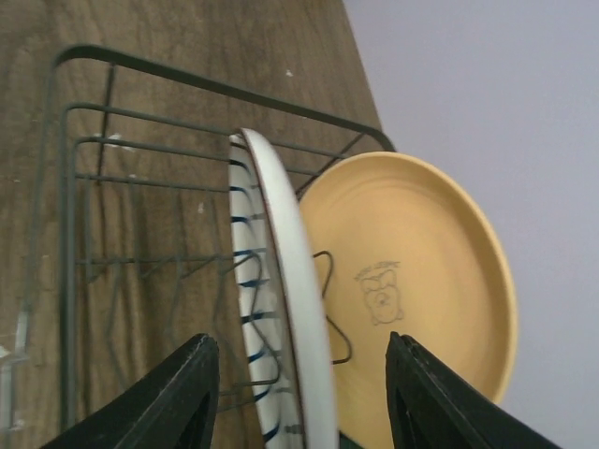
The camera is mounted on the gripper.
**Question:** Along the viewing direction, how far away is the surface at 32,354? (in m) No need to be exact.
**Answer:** About 0.21 meters from the camera.

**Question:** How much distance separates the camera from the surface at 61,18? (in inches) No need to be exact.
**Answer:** 12 inches or so.

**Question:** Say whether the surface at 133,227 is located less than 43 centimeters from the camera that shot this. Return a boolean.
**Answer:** true

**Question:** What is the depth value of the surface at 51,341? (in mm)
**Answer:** About 220 millimeters.

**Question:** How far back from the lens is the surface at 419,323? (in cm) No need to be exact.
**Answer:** 24 centimeters.

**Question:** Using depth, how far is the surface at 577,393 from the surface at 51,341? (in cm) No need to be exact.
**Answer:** About 45 centimeters, straight-line.

